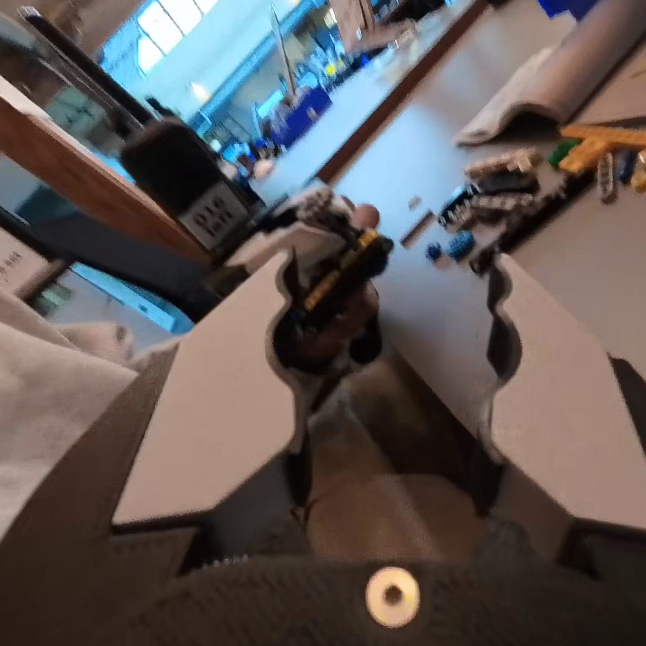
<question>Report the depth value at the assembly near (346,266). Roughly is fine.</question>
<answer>Close to 19 centimeters.</answer>
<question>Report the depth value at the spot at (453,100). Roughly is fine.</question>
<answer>Close to 55 centimeters.</answer>
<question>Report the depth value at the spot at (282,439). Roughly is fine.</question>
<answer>Close to 8 centimeters.</answer>
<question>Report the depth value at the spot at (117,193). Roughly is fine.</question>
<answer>Close to 190 centimeters.</answer>
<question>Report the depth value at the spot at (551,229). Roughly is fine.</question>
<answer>Close to 23 centimeters.</answer>
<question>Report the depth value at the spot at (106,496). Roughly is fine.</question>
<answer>Close to 7 centimeters.</answer>
